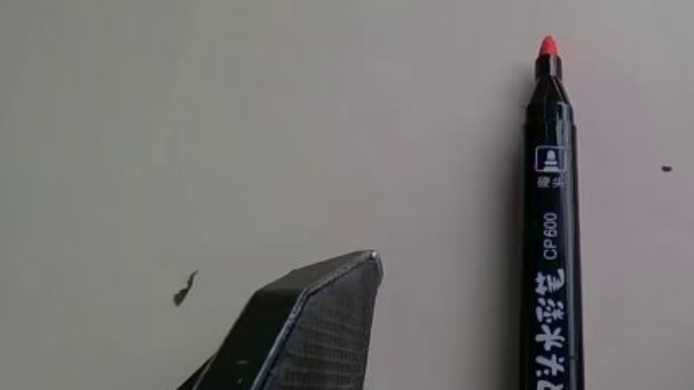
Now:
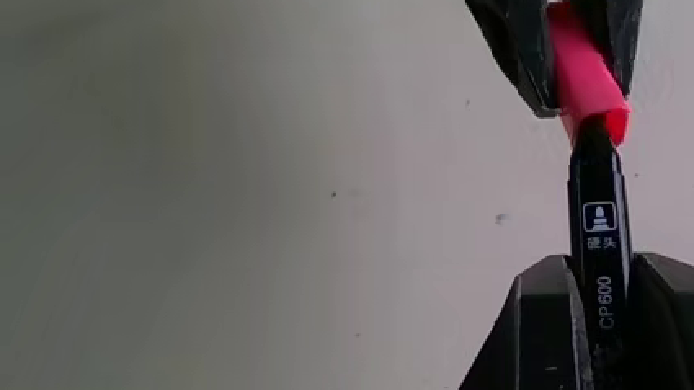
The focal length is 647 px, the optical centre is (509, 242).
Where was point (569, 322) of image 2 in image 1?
on the gripper
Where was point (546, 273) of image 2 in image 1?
on the gripper
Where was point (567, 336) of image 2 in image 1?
on the gripper
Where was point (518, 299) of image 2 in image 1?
on the gripper
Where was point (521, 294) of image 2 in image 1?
on the gripper
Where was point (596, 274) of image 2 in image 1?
on the gripper
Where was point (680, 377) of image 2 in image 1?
on the gripper
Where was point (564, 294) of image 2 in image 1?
on the gripper
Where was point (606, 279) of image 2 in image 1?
on the gripper
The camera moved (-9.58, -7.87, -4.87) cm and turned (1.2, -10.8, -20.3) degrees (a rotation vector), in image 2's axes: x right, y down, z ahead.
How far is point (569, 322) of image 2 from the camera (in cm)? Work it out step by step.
In image 1: it moves with the camera, so can't triangulate
Depth by eye ≈ 7.2 cm
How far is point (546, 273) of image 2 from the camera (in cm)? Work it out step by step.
In image 1: it moves with the camera, so can't triangulate
Depth by eye ≈ 8.7 cm
